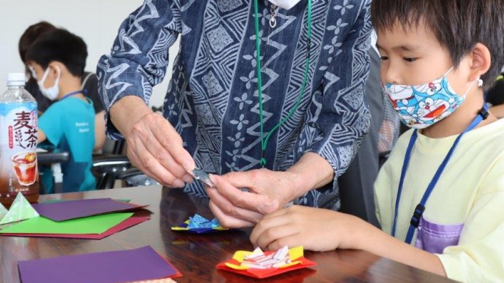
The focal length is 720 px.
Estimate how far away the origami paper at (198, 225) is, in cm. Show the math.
Edge pixels: (176, 225), (226, 229)
Physical span ≈ 7.0 cm
Span in pixels = √((226 - 176)² + (229 - 225)²) = 50 px
Depth = focal length · physical span / span in pixels = 720 · 7.0 / 50 = 100.8 cm
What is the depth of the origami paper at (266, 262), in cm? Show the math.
Edge pixels: (217, 266), (316, 263)
Physical span ≈ 10.9 cm
Span in pixels = √((316 - 217)² + (266 - 263)²) = 99 px
Depth = focal length · physical span / span in pixels = 720 · 10.9 / 99 = 79.3 cm
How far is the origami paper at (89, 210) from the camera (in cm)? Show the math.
Edge pixels: (38, 213), (147, 205)
Physical span ≈ 17.6 cm
Span in pixels = √((147 - 38)² + (213 - 205)²) = 109 px
Depth = focal length · physical span / span in pixels = 720 · 17.6 / 109 = 116.3 cm
